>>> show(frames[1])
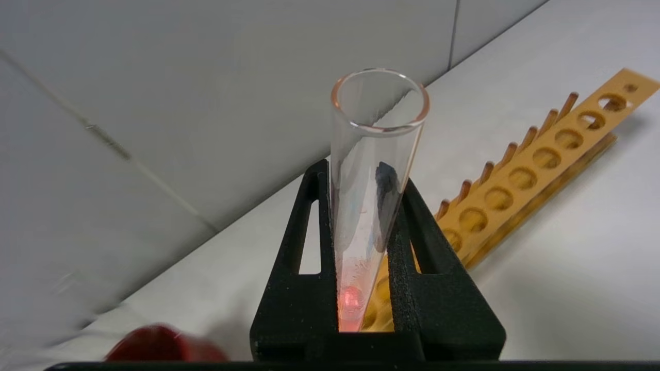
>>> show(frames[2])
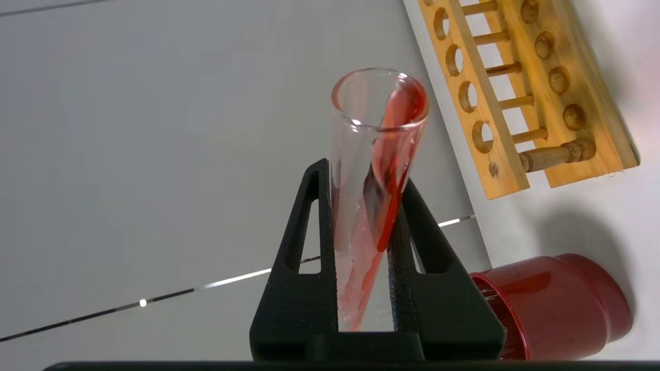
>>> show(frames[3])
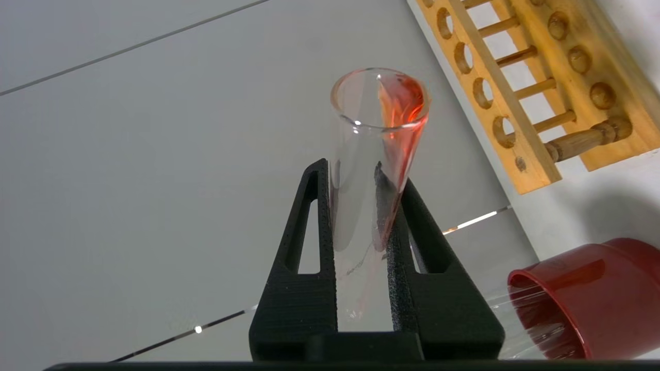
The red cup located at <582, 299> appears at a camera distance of 222 mm.
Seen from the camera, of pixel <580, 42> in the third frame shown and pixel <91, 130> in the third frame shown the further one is pixel <91, 130> in the third frame shown.
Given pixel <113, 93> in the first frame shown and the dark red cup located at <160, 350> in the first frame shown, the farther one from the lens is the dark red cup located at <160, 350> in the first frame shown.
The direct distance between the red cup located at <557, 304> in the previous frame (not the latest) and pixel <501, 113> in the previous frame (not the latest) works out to 145 mm.
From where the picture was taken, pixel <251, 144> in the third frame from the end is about 366 mm away.
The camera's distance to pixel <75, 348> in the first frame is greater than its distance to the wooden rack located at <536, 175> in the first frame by 101 mm.
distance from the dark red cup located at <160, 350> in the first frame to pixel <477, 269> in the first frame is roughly 313 mm
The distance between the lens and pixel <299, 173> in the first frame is 448 mm.
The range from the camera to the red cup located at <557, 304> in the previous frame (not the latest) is 237 mm.
